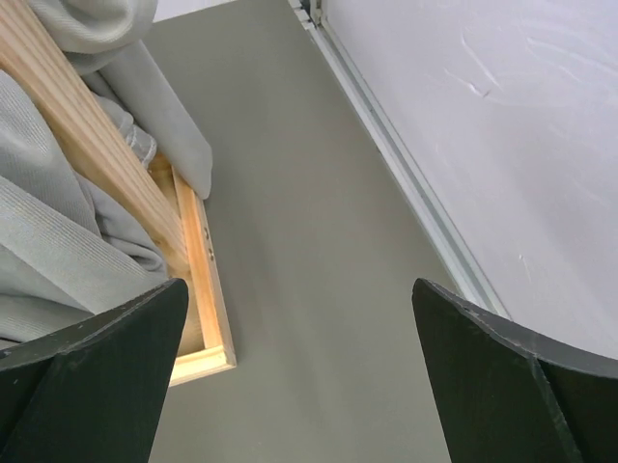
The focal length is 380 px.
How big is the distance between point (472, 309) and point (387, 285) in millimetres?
286

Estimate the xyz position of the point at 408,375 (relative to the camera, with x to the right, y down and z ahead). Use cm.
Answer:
(9.5, 13.3, 35.6)

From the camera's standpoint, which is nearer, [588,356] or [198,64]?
[588,356]

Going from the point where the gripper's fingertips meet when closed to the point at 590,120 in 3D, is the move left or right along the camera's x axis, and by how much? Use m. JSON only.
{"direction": "right", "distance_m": 0.193}

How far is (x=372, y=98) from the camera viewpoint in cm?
50.3

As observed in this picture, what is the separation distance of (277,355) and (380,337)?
0.334ft

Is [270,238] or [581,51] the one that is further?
[270,238]

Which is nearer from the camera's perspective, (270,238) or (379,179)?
(270,238)

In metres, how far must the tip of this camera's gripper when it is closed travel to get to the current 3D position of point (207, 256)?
0.223

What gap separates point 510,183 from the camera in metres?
0.341

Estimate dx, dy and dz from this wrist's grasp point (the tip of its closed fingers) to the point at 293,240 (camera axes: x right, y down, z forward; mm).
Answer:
(-13, -14, 257)

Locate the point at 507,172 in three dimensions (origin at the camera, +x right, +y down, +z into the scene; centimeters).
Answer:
(17.9, -5.6, 33.8)

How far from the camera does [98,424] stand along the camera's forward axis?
85 millimetres

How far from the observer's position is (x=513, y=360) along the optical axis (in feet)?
0.257

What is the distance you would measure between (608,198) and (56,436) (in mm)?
323

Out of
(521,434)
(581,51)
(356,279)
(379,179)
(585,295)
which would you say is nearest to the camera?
(521,434)

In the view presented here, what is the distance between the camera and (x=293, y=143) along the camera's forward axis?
453mm

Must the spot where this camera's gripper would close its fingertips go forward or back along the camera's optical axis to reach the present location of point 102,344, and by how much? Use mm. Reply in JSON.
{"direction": "back", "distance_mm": 62}

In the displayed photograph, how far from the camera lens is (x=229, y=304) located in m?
0.379

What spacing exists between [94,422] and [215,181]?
0.367 m

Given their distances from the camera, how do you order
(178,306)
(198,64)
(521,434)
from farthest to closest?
(198,64) → (178,306) → (521,434)

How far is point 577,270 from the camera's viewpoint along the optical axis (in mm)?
305

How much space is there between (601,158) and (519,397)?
9.88 inches

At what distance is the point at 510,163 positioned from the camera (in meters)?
0.332

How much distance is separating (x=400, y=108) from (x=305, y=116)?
118mm

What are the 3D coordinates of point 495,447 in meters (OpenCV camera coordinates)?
(0.043, 0.049, 0.086)

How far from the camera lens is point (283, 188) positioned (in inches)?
16.92
